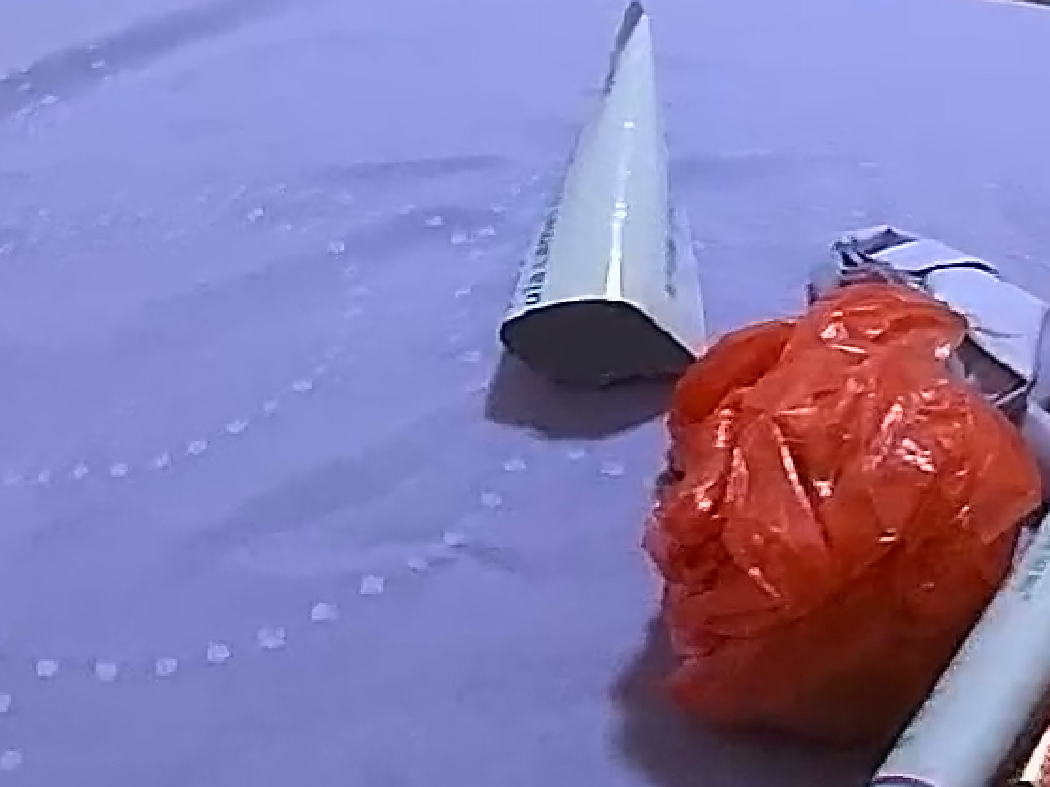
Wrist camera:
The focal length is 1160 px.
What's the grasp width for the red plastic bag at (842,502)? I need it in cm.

4.4 cm

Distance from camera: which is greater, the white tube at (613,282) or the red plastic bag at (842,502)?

The white tube

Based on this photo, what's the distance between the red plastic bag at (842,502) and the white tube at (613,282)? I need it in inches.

2.8 in

